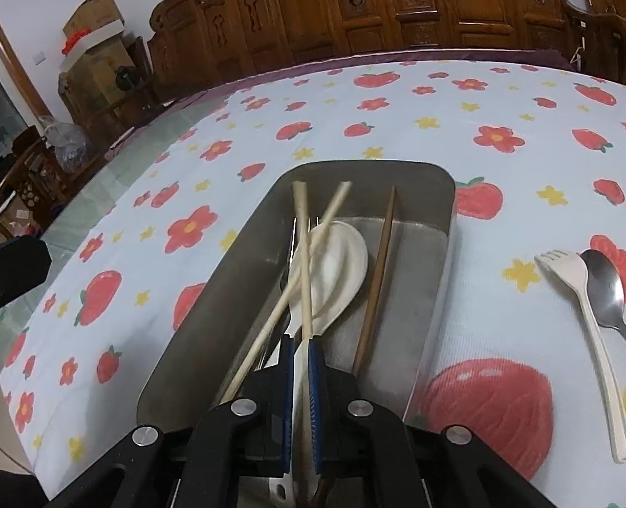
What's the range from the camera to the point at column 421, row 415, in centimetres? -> It's about 14.0 centimetres away.
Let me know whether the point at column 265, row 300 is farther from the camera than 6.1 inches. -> Yep.
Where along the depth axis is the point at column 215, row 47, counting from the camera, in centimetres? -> The depth is 131.1 centimetres.
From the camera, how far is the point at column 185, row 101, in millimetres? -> Close to 1472 millimetres.
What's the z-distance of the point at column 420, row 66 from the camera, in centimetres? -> 47.6 centimetres or so.
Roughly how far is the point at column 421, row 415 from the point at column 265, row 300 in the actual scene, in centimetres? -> Just about 13.0 centimetres.
